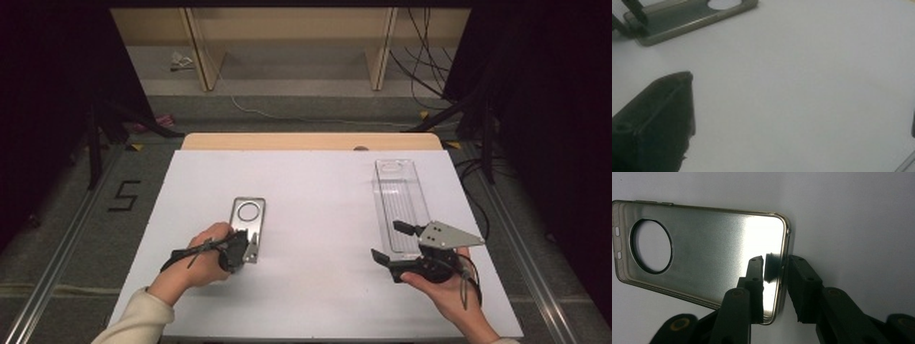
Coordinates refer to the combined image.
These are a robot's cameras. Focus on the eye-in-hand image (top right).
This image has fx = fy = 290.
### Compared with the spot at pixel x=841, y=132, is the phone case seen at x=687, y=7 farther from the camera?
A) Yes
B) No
A

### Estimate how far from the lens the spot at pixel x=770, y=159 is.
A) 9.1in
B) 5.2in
A

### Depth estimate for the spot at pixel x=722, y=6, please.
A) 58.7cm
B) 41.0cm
B

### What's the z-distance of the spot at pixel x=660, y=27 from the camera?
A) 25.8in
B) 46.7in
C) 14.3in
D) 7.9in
C

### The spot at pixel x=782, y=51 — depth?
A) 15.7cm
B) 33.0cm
B

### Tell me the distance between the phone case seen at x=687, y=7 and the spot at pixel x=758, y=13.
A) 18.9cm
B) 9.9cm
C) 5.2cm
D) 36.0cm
B

